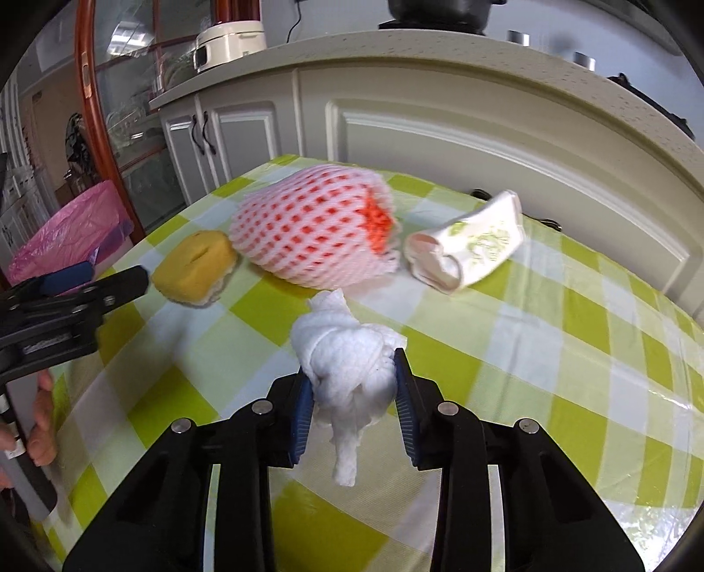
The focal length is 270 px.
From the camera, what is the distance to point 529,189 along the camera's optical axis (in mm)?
268

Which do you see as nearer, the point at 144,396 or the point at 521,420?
the point at 521,420

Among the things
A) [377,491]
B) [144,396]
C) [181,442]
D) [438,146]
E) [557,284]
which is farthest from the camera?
[438,146]

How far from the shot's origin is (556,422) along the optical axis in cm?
11.6

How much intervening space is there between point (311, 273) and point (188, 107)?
0.76 m

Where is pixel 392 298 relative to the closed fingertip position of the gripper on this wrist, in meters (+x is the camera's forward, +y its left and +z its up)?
(0.060, -0.026, 0.031)

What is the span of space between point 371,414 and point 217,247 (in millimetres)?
166

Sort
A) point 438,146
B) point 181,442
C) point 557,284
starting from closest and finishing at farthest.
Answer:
point 181,442
point 557,284
point 438,146

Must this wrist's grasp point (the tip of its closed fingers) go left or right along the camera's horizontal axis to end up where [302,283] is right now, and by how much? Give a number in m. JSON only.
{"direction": "left", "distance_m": 0.036}

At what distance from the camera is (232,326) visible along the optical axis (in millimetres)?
175

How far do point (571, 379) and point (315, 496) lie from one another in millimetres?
174

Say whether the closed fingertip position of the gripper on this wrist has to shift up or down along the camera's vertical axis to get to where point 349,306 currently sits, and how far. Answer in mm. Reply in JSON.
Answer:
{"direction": "up", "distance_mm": 26}

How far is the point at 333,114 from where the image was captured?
1.188 feet

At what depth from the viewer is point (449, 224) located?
0.17 m

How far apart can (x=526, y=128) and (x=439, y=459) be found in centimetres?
32.9

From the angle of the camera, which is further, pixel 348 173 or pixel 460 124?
pixel 460 124

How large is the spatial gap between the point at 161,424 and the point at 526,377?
0.758ft

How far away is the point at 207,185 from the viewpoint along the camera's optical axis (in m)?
0.73

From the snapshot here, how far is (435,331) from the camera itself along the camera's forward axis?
168 mm

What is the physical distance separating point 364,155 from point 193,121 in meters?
0.56

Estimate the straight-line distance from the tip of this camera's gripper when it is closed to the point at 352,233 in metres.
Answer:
0.07

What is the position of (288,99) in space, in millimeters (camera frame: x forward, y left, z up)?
(377, 115, 333)

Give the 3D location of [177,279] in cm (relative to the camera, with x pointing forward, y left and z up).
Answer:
(16.7, 12.9, 0.8)

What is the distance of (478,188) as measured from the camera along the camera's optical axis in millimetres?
313

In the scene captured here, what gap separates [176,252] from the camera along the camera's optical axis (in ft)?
0.62

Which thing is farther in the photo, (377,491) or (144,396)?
(144,396)

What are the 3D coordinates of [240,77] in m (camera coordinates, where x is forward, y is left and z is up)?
(0.383, 0.229, 0.427)
